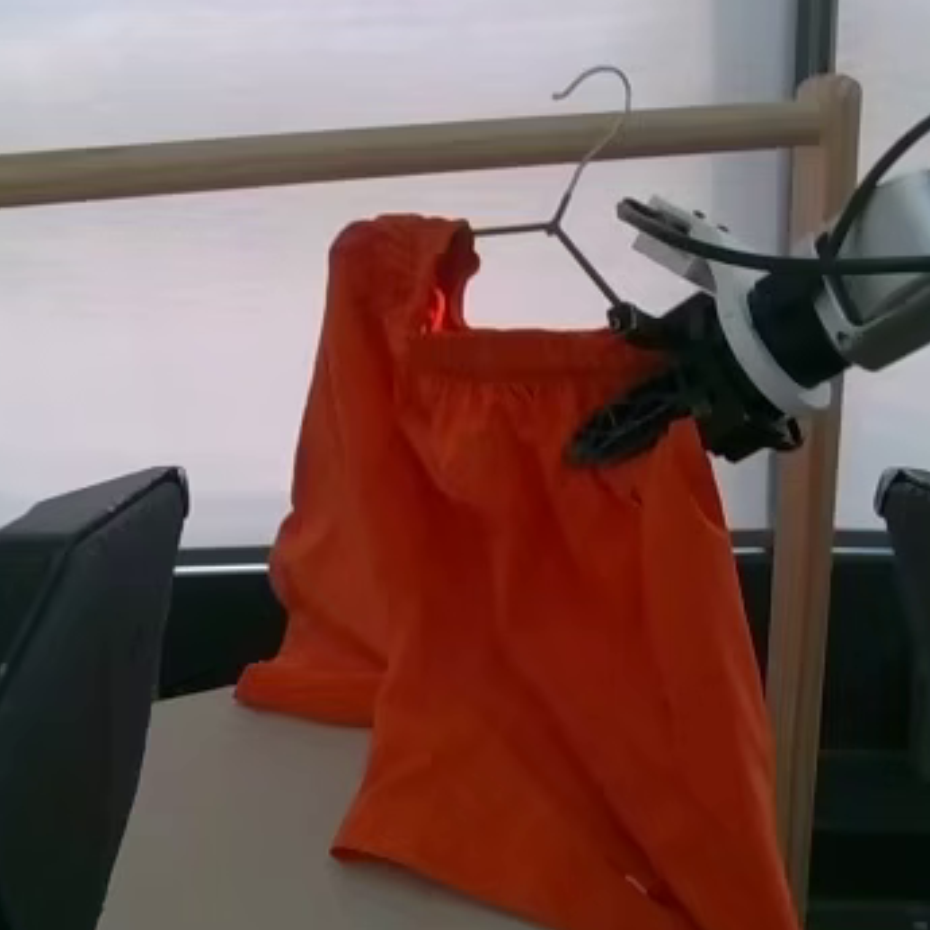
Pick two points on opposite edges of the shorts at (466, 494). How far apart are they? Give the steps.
True span ≈ 37.6 cm
Opposite edges: (421, 218), (537, 922)
Span in the image = √((537 - 421)² + (922 - 218)²) = 713 px
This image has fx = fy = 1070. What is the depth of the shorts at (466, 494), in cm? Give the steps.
Distance = focal length · true span / span in the image = 1070 · 37.6 / 713 = 56.4 cm
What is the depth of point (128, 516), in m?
0.091
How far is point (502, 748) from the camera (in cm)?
53.5
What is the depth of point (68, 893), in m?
0.076
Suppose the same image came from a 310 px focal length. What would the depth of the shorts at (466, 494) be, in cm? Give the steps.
Distance = focal length · true span / span in the image = 310 · 37.6 / 713 = 16.3 cm
